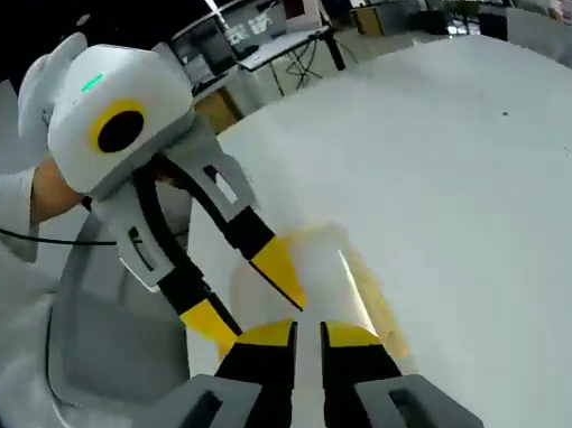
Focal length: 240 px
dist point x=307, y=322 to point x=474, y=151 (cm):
30
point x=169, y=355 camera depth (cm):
25
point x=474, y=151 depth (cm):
24
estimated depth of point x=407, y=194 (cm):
25
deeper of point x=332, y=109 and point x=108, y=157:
point x=332, y=109
